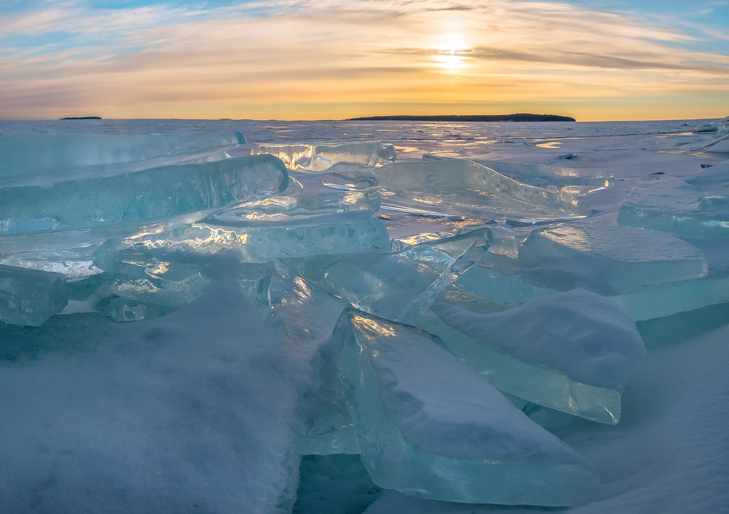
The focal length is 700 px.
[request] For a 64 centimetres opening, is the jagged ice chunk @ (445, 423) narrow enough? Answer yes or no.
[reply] Yes
